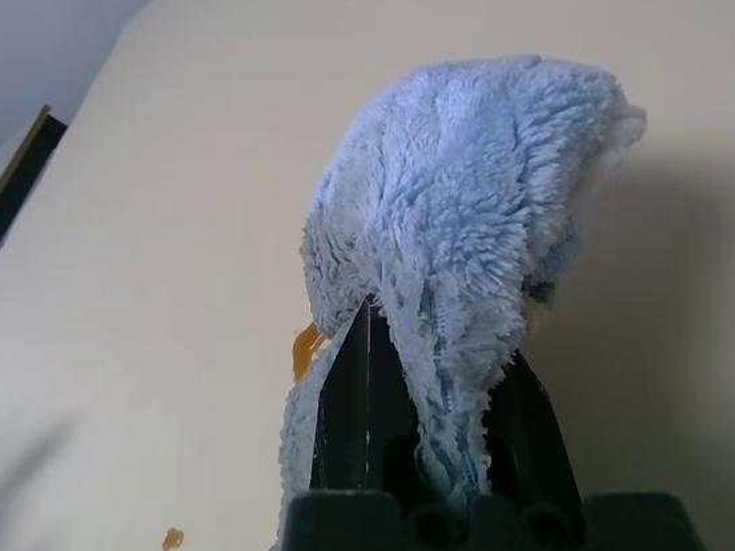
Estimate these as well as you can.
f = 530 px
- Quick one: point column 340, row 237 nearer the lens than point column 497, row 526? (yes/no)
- no
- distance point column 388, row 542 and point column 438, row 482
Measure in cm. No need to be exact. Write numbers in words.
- two centimetres
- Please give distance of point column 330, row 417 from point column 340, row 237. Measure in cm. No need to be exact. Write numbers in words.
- four centimetres
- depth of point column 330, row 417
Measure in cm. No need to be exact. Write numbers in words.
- nine centimetres
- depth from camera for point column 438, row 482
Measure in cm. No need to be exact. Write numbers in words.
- eight centimetres
